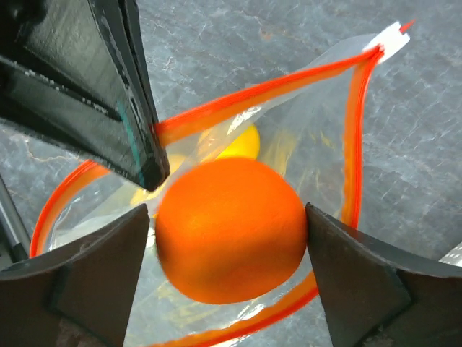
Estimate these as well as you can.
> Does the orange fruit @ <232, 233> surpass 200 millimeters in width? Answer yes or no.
No
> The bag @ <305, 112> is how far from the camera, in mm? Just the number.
350
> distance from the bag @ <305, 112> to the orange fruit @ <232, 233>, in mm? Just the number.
267
